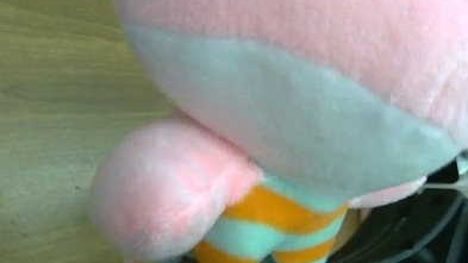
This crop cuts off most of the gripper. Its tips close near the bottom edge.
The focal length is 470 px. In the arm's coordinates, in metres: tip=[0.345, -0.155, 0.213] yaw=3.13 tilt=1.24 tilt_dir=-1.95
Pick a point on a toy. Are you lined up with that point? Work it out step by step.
Toy: at (331, 51)
Where the gripper would land if lowered vertically: (230, 259)
Offset right in the image: about -0.036 m (as if seen from straight overhead; perspective puts the point's pixel right of the landing spot)
Offset up in the image: about 0.033 m
Image right, in the arm's axes = (cos(yaw), sin(yaw)) = (cos(3.13), sin(3.13)) = (-1.000, 0.012)
Image up, in the arm's axes = (-sin(yaw), cos(yaw)) = (-0.012, -1.000)
Move = offset right * image right + offset up * image up = -0.036 * (-1.000, 0.012) + 0.033 * (-0.012, -1.000) = (0.036, -0.033) m
New position = tip + move = (0.345, -0.155) + (0.036, -0.033) = (0.381, -0.188) m
Distance to move = sqrt(0.036^2 + (-0.033)^2) = 0.049 m
Lined up (within 0.02 m)? 0.049 >= 0.02, so no
